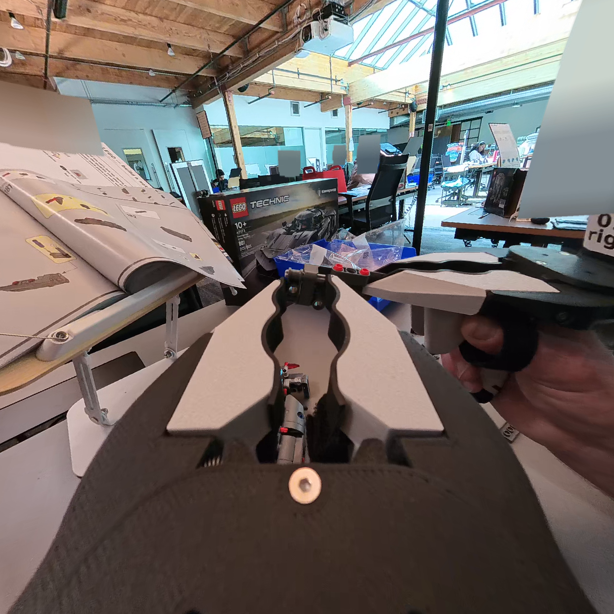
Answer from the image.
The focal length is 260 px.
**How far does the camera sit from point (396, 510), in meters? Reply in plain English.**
Point (396, 510) has a depth from the camera of 0.046 m.

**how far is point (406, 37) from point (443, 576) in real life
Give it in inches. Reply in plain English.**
The distance of point (443, 576) from point (406, 37) is about 286.6 in.

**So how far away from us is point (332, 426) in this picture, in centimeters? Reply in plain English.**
The range from the camera to point (332, 426) is 28.8 cm.

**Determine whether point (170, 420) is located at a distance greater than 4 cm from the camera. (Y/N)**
Y.

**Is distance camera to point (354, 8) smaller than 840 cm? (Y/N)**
Y.

